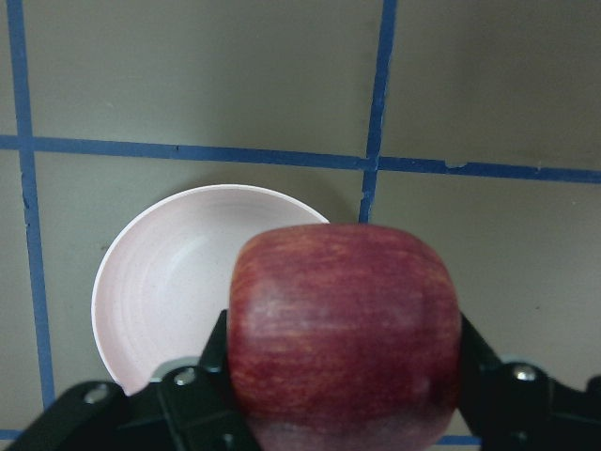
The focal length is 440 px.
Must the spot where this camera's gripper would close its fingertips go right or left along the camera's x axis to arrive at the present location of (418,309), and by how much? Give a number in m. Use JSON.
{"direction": "right", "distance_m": 0.019}

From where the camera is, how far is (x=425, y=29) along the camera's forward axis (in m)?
0.295

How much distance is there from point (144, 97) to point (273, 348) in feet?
0.787

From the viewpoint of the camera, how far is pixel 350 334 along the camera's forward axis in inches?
4.53

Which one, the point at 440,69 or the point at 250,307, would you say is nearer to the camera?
the point at 250,307

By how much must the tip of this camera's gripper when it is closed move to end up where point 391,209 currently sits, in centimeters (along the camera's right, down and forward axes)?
(5.0, -5.0, 16.8)

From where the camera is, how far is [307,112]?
0.305 metres

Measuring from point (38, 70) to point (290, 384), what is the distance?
284mm

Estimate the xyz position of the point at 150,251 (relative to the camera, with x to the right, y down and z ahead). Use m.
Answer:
(-0.113, 0.020, 0.315)

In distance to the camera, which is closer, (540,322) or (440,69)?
(440,69)

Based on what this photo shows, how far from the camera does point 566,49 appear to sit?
0.997 feet

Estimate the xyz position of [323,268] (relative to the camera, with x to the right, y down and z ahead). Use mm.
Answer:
(4, 12, 123)

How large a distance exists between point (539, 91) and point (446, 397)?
267 millimetres

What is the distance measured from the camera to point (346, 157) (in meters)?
0.315

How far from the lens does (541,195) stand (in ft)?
1.088

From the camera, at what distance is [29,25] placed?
28.0cm

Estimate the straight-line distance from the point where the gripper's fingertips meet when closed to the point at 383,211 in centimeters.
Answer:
18.1

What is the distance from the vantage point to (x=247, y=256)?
5.42 inches

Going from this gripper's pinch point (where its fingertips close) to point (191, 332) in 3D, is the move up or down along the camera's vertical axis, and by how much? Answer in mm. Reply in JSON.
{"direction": "down", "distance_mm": 45}

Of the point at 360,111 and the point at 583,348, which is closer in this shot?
the point at 360,111

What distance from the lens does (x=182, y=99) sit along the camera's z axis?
298 mm

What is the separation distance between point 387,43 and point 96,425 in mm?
280

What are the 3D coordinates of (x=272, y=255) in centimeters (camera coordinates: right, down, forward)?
(-1.0, 0.9, 13.1)

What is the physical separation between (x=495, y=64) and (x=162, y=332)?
1.021ft

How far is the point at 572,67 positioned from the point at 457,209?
12.6 cm

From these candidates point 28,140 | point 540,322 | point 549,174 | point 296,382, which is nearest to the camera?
point 296,382

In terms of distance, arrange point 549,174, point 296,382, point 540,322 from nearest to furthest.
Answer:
point 296,382, point 549,174, point 540,322
